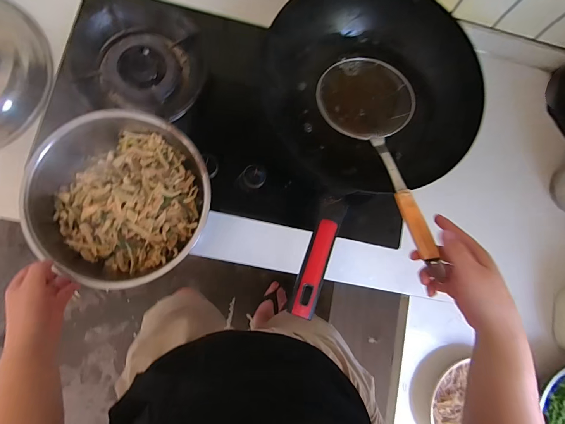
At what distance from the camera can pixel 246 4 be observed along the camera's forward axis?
673 mm

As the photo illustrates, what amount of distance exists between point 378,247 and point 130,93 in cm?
55.7

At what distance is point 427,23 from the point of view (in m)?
0.511

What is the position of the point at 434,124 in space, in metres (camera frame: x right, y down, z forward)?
(0.259, -0.150, 0.527)

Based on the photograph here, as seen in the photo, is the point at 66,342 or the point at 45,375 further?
the point at 66,342

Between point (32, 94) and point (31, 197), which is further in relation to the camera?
point (32, 94)

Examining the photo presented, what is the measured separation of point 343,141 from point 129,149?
37.2 cm

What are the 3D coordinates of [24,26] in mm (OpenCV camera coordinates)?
(-477, -344, 571)

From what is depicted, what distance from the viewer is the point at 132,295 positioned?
1.245 m

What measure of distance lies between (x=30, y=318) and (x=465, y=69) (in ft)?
2.350

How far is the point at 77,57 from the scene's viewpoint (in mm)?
541

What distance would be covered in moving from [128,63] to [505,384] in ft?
2.321

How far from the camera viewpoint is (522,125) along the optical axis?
2.403ft

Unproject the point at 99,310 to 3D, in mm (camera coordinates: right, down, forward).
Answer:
(-723, 387, 1217)

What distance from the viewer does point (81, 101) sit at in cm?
52.9

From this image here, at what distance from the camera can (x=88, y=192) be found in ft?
1.654

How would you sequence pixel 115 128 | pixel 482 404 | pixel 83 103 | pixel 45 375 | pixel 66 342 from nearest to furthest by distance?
pixel 482 404
pixel 45 375
pixel 83 103
pixel 115 128
pixel 66 342

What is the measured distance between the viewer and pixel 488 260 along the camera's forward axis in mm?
349

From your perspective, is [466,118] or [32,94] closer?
[466,118]

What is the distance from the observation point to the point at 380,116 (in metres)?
0.544

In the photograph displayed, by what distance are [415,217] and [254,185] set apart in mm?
291

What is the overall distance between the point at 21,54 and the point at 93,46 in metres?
0.134

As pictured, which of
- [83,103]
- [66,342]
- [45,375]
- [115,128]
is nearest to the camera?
[45,375]
